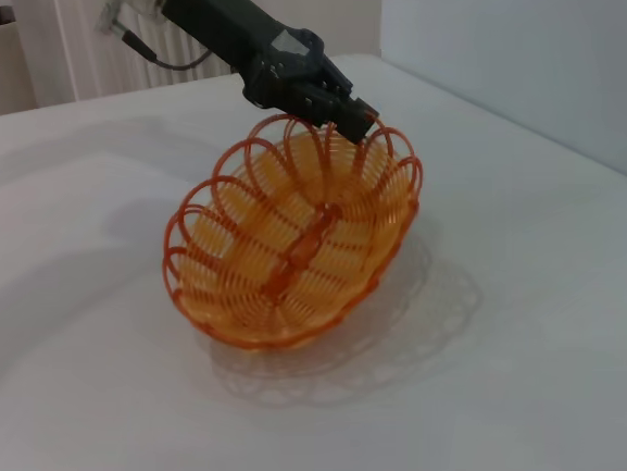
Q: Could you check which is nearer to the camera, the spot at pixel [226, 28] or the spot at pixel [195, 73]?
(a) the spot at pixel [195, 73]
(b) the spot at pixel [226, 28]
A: b
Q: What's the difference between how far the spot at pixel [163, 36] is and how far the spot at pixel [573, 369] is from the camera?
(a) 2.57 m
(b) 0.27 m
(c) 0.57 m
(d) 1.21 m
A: d
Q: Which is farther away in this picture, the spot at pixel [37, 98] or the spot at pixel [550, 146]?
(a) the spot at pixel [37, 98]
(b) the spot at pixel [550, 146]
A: a
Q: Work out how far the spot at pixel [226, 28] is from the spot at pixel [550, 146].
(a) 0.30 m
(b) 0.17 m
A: a
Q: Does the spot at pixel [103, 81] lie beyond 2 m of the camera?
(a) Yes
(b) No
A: b
